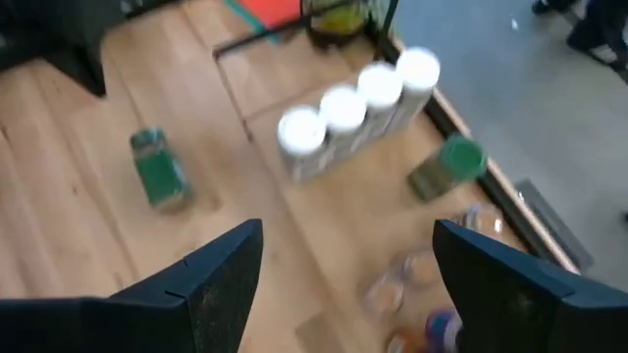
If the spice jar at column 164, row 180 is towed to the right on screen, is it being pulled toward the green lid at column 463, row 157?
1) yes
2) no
1)
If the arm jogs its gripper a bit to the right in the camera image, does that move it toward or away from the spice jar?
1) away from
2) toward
1)
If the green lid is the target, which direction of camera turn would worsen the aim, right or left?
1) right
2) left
2)
